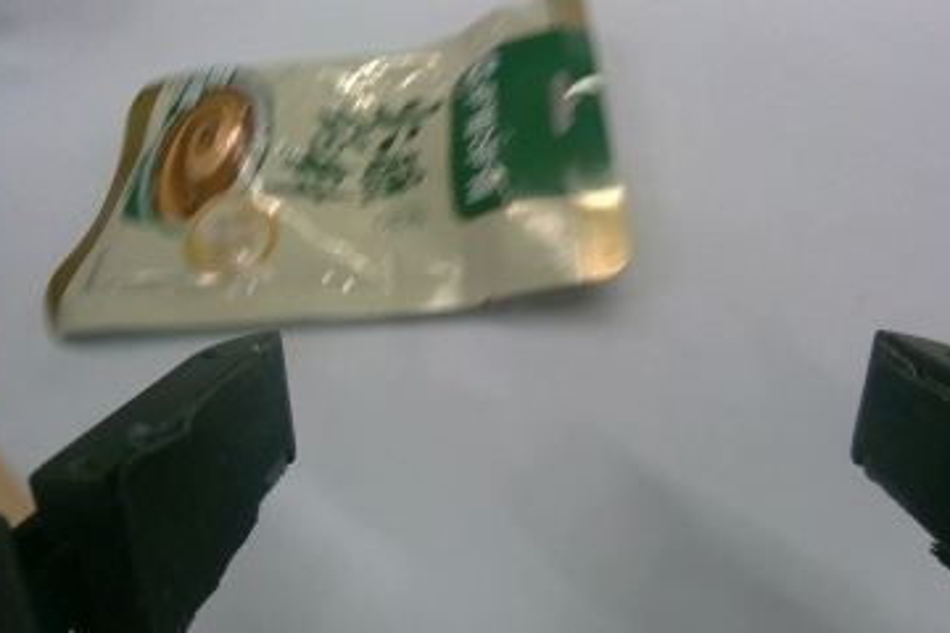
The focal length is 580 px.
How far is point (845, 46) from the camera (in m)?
0.233
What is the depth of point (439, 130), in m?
0.193
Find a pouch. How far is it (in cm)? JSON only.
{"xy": [362, 178], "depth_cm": 19.0}
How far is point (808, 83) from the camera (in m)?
0.223
